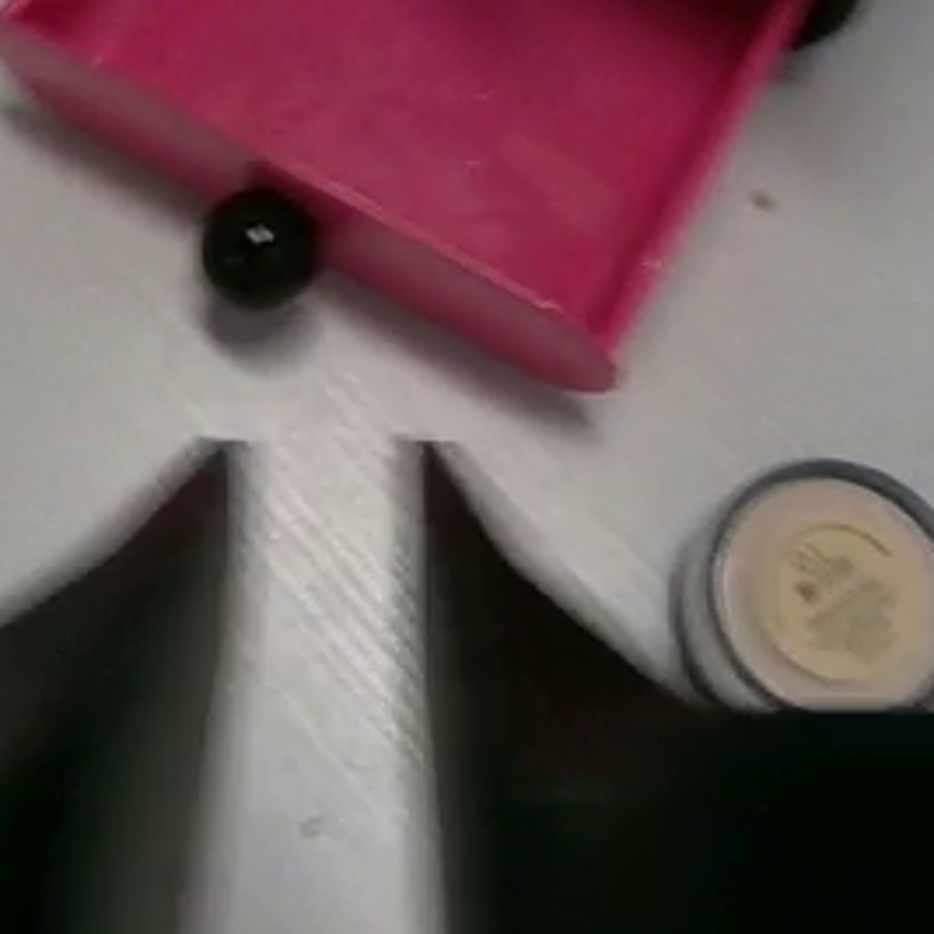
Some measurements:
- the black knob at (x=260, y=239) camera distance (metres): 0.32
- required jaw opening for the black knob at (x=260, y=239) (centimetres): 3
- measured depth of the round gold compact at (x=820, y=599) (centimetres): 30
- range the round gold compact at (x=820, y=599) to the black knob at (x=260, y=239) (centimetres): 15
